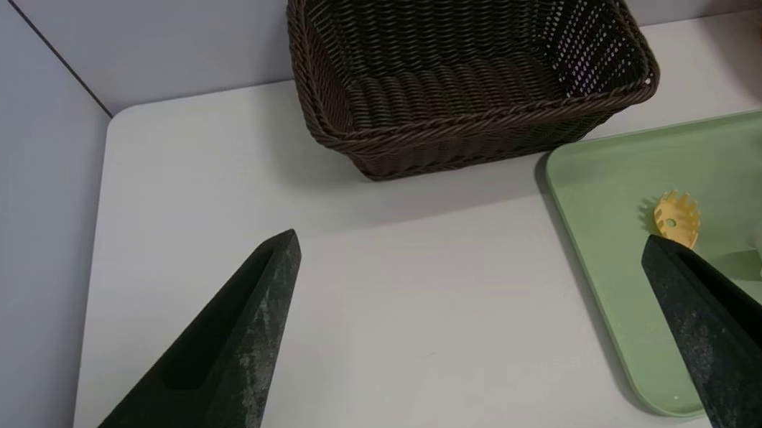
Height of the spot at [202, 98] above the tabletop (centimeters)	0.0
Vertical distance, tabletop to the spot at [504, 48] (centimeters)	1.7
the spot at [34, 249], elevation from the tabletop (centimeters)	5.2
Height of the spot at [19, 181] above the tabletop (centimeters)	7.7
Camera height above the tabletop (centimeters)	37.1
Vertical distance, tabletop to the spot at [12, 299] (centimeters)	6.0
